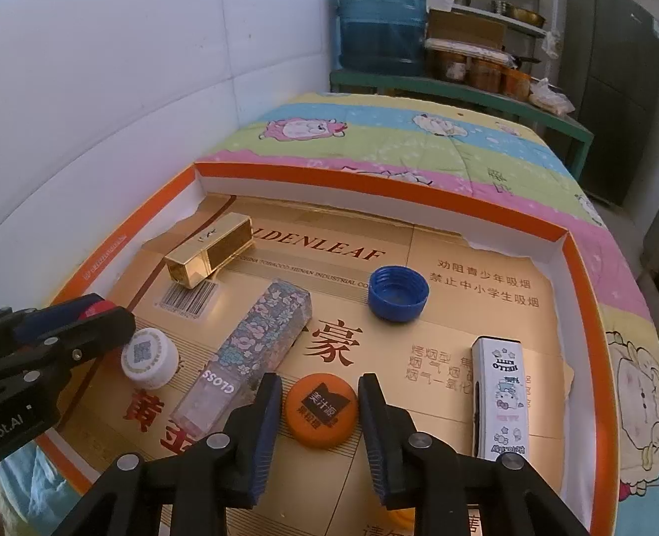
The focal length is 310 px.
depth at pixel (146, 148) (inches): 10.6
depth to pixel (339, 465) (inches): 4.0
distance camera to pixel (365, 102) (inches): 19.8
pixel (357, 487) or pixel (414, 169) farther away: pixel (414, 169)
measured depth of pixel (113, 364) (inches): 5.2
